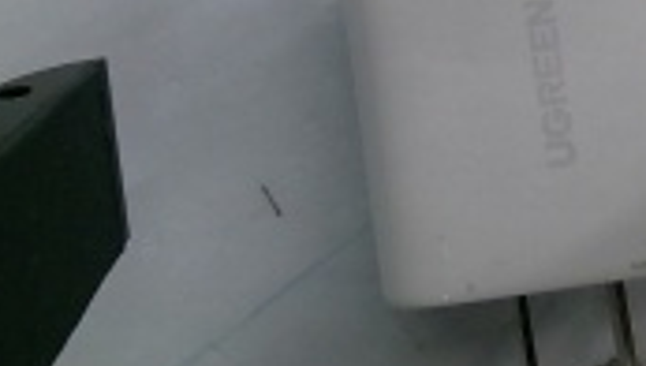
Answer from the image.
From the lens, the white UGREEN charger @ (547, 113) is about 9.7 centimetres away.
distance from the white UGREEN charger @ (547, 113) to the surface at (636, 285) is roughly 3.8 centimetres
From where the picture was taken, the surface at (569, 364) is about 12.1 centimetres away.
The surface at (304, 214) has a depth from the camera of 12.7 centimetres.
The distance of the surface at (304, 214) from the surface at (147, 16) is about 4.0 centimetres.
